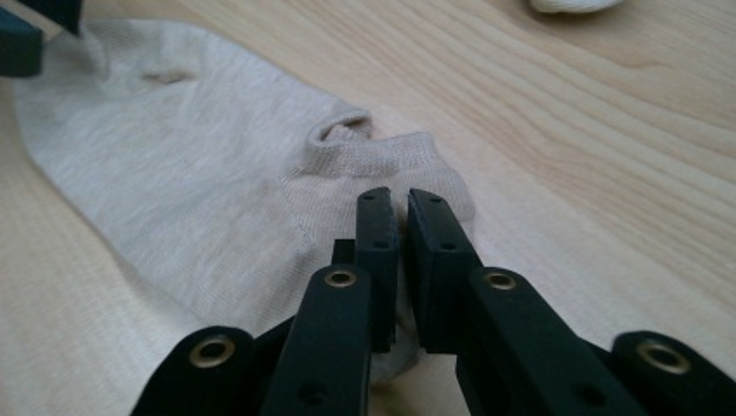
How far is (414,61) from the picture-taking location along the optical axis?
0.500 ft

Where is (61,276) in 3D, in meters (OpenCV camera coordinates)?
(-0.090, 0.020, 0.110)

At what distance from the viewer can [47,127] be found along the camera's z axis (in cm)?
12.3

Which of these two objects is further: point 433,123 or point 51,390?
point 433,123

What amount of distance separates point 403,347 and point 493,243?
0.046 metres

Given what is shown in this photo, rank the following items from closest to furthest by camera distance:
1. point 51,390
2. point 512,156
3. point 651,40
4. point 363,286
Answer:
point 363,286 → point 51,390 → point 512,156 → point 651,40

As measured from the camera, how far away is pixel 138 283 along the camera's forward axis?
0.324 feet

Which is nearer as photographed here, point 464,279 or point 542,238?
point 464,279

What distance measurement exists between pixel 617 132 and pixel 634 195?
0.026 meters

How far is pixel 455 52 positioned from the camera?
15.5cm

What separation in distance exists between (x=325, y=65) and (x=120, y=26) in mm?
85

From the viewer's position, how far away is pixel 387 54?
155 mm

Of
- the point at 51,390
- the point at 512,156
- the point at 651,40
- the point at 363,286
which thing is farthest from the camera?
the point at 651,40

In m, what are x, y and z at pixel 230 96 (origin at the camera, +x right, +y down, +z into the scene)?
(-0.048, -0.039, 0.131)

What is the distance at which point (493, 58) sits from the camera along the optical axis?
0.501 feet

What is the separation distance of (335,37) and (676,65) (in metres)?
0.139

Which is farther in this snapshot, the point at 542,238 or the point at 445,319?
the point at 542,238

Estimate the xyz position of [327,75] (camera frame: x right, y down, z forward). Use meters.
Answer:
(-0.016, -0.052, 0.149)

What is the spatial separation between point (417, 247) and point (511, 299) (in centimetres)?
2.4

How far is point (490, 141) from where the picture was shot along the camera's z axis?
132 mm

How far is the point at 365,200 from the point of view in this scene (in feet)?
0.308

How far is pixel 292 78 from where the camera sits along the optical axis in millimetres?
134
